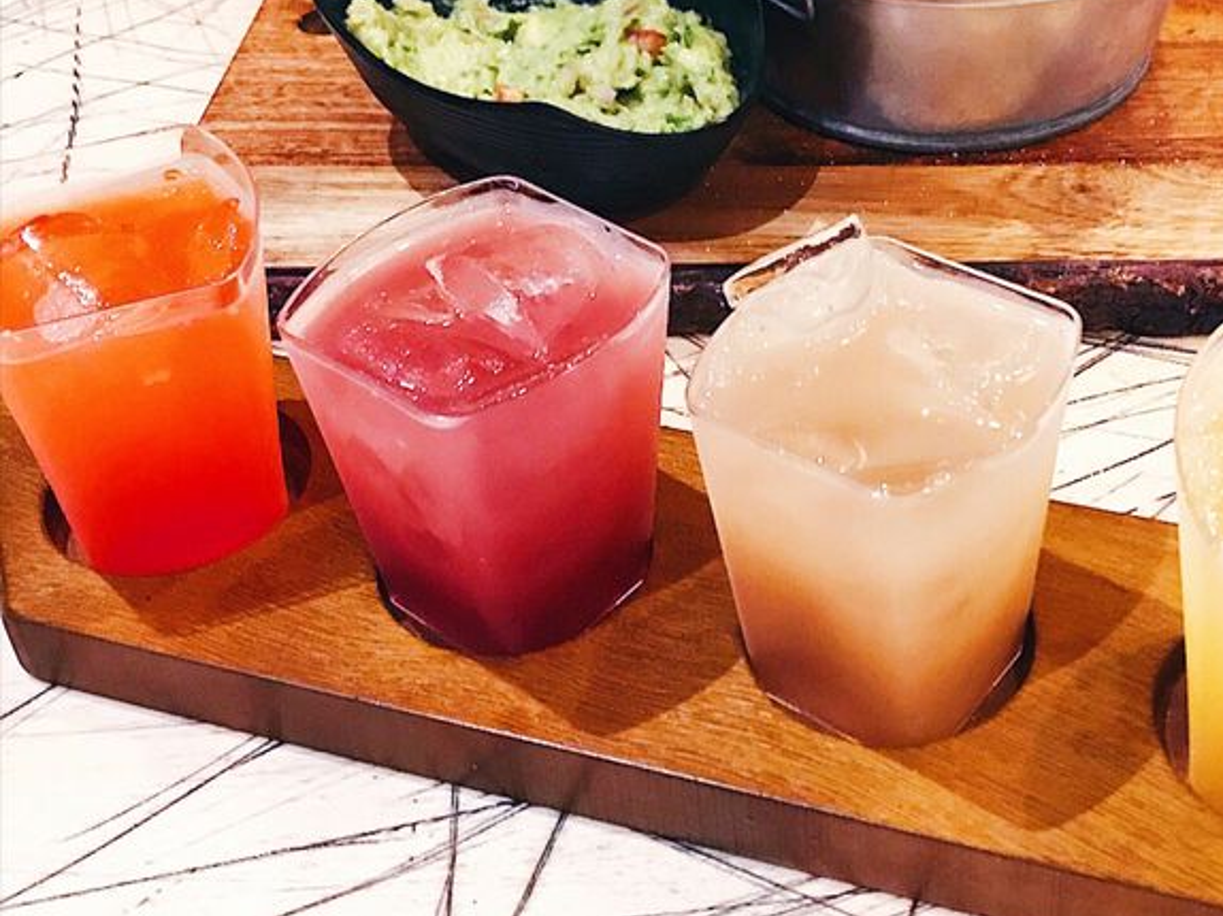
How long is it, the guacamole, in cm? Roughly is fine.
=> 9
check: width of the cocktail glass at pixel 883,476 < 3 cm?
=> no
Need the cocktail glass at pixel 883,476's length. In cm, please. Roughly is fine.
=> 9
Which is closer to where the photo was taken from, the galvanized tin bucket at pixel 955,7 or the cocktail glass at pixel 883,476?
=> cocktail glass
